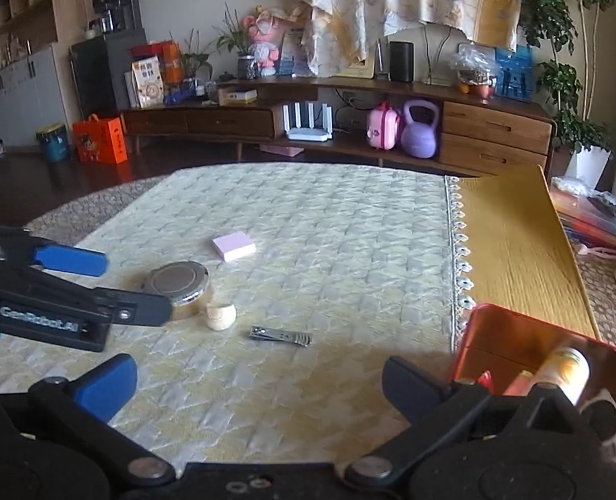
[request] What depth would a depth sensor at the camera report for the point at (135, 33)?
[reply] 215 cm
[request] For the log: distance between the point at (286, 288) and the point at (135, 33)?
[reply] 261 cm
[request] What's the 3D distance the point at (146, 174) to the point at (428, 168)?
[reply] 155 cm
